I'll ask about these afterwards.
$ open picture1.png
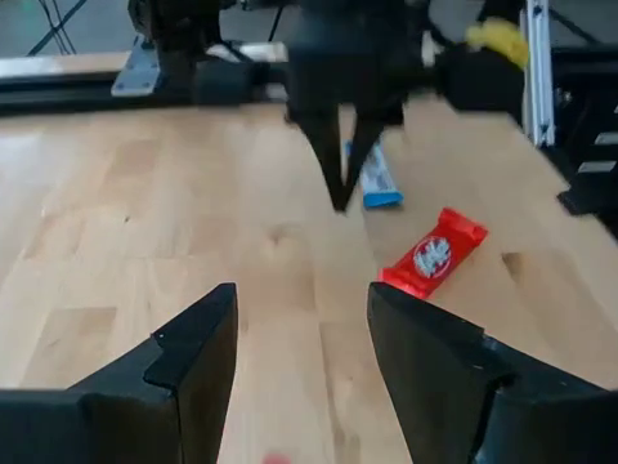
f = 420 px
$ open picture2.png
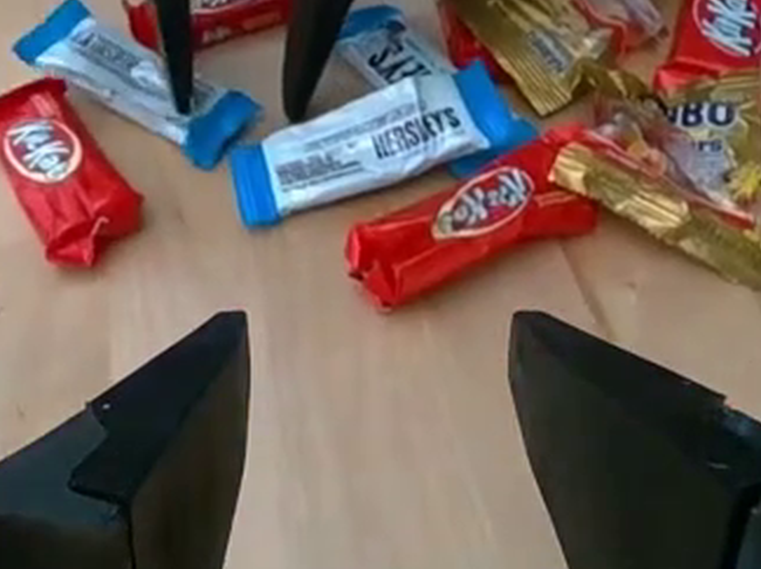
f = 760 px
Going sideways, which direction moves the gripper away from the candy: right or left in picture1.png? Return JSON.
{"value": "left"}
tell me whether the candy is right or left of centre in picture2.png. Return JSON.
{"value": "left"}
